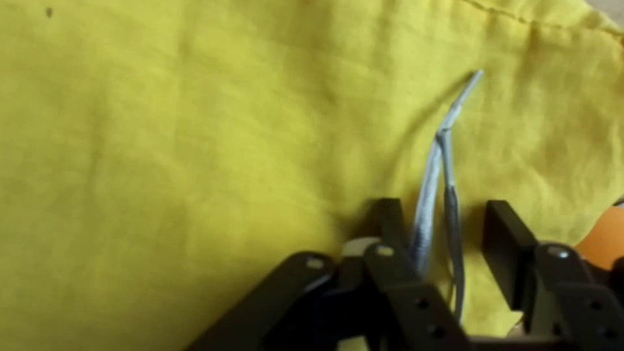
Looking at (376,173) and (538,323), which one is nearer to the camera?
(538,323)

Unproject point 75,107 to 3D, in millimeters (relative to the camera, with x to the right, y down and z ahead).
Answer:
(-67, -19, 142)

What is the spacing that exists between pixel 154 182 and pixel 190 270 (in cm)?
2.9

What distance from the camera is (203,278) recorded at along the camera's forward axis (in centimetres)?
15.0

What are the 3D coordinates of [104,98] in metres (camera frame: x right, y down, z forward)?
(-0.059, -0.022, 0.143)

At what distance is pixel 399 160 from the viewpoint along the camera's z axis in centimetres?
15.8

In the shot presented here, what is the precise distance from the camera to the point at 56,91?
14.1 cm

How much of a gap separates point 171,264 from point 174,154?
0.03 m

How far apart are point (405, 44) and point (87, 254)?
117mm

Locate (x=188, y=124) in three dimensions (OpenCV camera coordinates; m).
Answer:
(-0.037, -0.015, 0.148)

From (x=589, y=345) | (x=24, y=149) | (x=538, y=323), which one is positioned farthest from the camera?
(x=24, y=149)

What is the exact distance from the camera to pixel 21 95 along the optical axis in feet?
0.46

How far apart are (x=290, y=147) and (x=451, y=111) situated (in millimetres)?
56

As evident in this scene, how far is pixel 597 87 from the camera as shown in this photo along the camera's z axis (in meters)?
0.16

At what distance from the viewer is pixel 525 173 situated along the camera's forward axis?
0.535 feet

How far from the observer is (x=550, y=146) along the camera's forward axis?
163 mm

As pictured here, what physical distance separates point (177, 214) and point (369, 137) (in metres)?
0.06

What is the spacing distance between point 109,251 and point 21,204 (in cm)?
2.6

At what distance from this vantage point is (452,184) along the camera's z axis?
15.9 centimetres

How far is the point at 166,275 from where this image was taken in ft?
0.49

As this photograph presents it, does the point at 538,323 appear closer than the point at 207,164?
Yes

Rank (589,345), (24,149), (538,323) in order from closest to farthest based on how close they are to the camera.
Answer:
(589,345), (538,323), (24,149)
